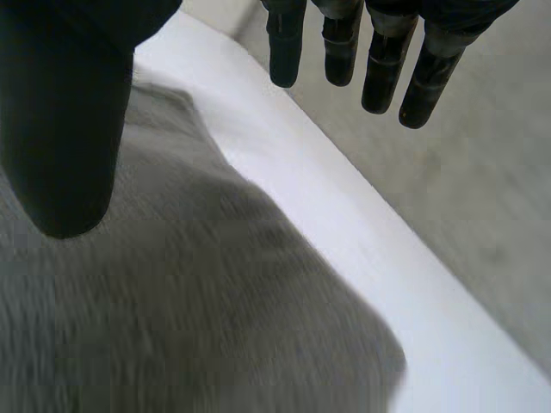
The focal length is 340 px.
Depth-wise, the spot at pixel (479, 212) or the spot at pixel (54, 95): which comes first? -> The spot at pixel (54, 95)
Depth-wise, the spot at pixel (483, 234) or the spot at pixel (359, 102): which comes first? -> The spot at pixel (483, 234)
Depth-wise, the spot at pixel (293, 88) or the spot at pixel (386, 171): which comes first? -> The spot at pixel (386, 171)
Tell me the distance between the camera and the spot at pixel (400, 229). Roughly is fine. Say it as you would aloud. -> Fifty-nine centimetres
